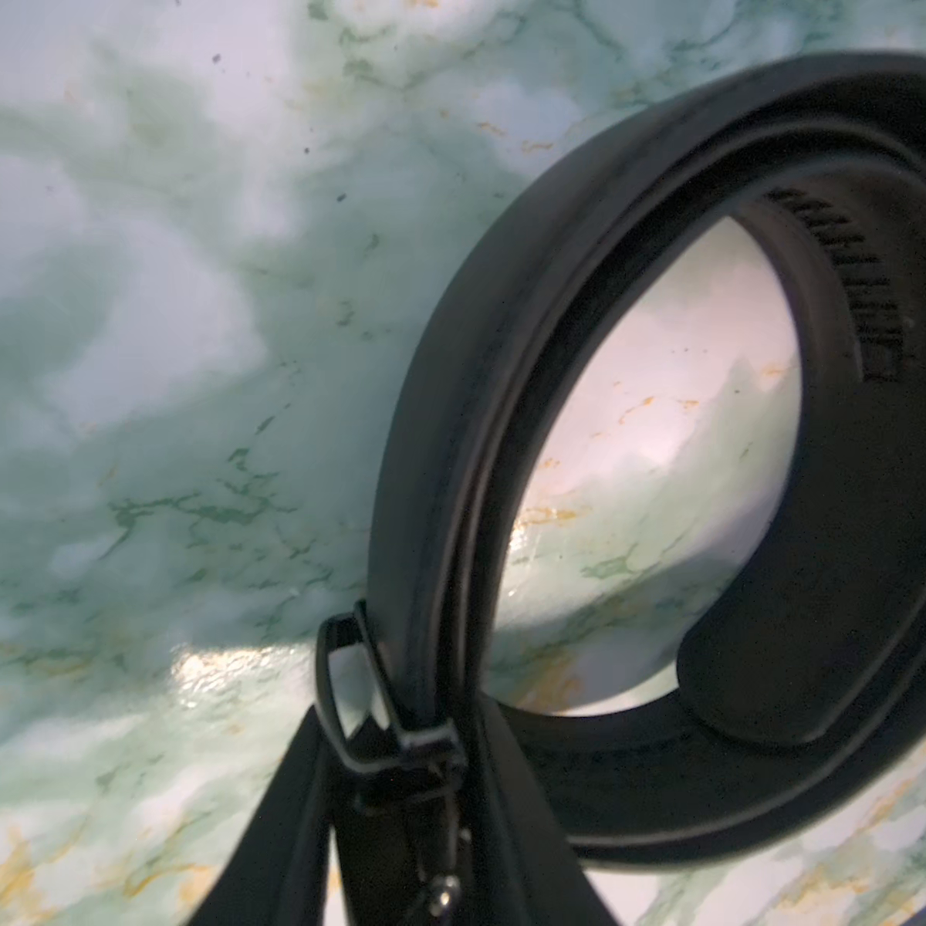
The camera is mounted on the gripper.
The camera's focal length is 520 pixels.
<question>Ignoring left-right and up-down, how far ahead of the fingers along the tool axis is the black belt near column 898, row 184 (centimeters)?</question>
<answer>About 2.8cm.</answer>
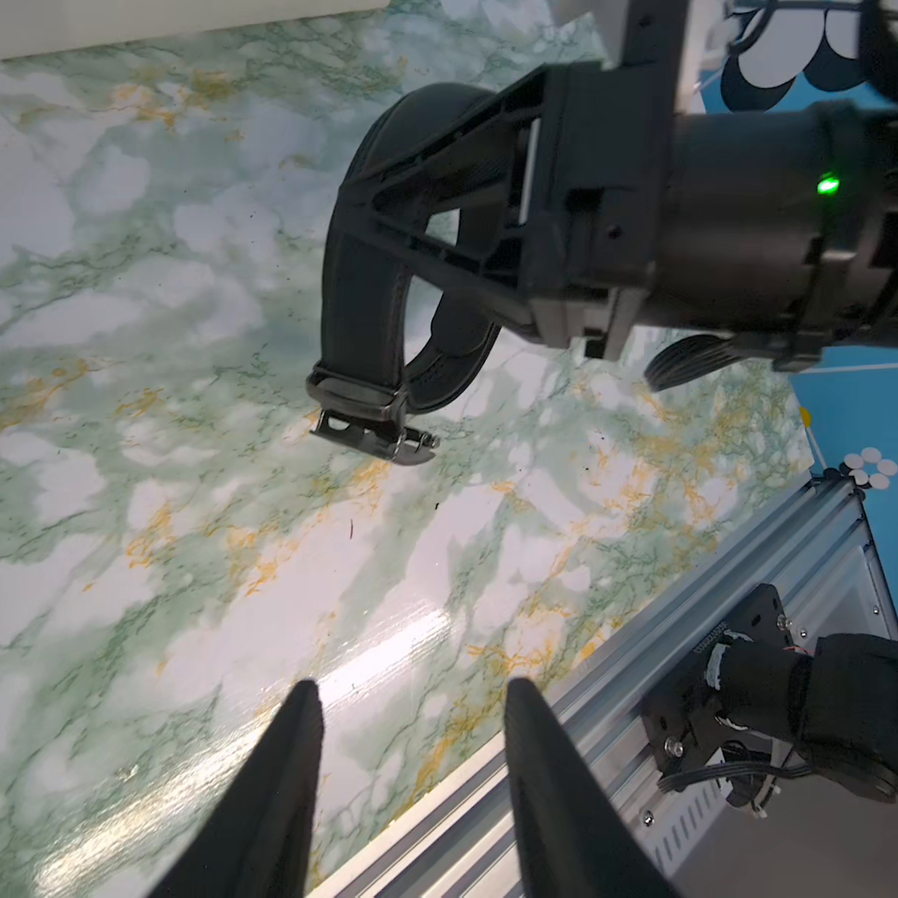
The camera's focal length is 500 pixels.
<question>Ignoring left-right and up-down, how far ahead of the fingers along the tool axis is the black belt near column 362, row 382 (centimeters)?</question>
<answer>About 12.0cm.</answer>
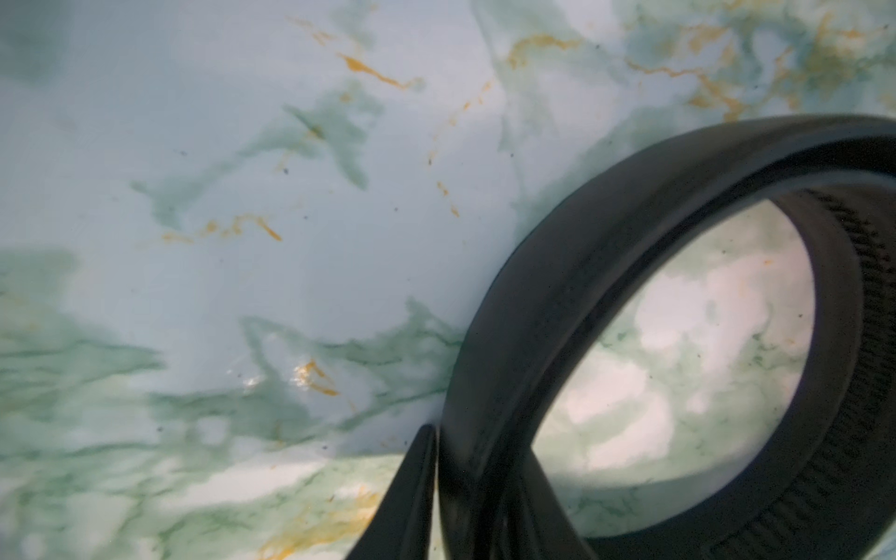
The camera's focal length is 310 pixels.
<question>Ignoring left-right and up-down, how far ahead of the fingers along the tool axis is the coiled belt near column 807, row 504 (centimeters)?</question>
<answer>About 1.0cm.</answer>
